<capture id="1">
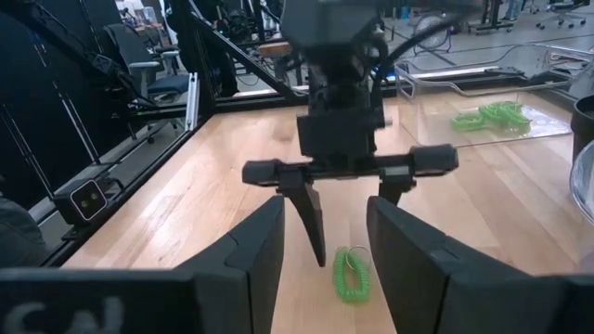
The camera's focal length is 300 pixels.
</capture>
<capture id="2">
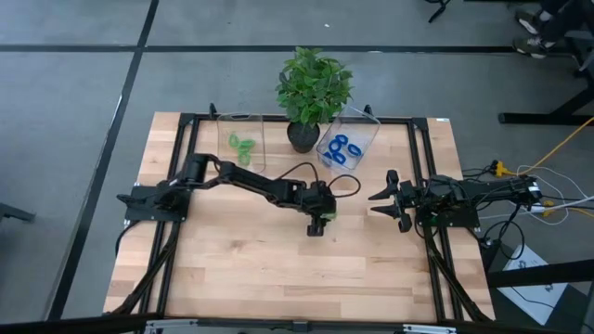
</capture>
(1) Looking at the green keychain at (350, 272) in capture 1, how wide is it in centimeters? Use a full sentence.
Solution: In reality, the green keychain at (350, 272) in capture 1 is 3.3 centimeters wide.
